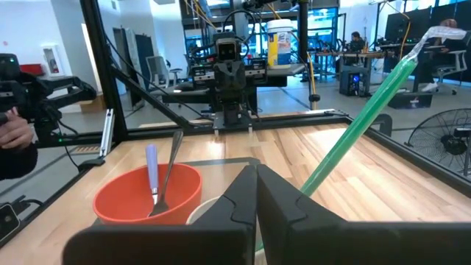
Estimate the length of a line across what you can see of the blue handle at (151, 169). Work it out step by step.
Actual size ≈ 7.5 cm
Edges: (150, 144), (153, 188)
Size in the image = √((153 - 150)² + (188 - 144)²) = 44 px
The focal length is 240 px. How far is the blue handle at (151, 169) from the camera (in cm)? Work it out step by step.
Depth = focal length · actual size / size in the image = 240 · 7.5 / 44 = 40.9 cm
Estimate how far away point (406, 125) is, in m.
3.041
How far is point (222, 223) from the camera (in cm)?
5.7
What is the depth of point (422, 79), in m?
4.179
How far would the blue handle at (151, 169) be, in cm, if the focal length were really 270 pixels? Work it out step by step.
Depth = focal length · actual size / size in the image = 270 · 7.5 / 44 = 46.0 cm
